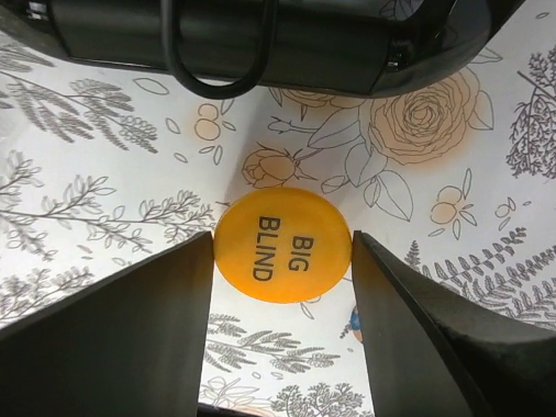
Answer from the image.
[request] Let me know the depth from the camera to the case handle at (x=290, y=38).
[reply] ~11.3 centimeters
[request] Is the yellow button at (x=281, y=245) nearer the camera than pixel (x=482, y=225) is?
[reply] yes
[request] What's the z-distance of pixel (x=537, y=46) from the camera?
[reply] ~13.7 centimeters
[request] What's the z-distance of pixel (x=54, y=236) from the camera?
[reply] ~17.2 centimeters
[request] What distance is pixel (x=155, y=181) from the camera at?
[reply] ~16.0 centimeters
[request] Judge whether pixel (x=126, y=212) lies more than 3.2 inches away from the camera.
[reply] yes
